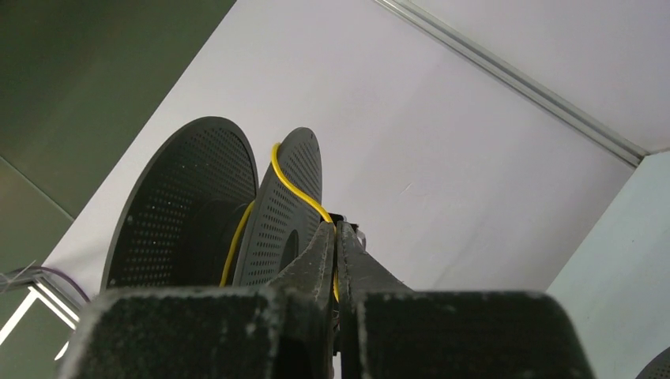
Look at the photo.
The estimated depth of point [350, 279] from the camera is 9 centimeters.
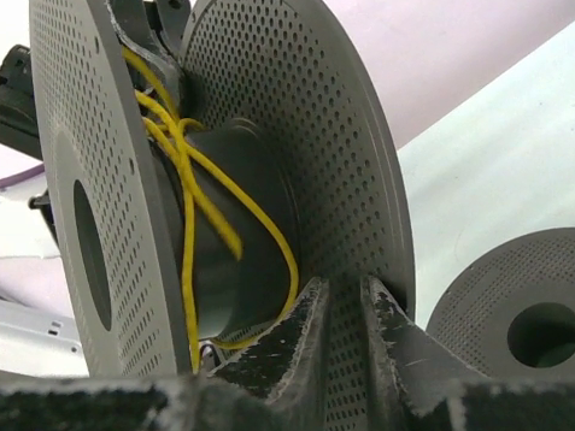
The estimated depth of point [66, 308] from the camera is 88 centimeters.
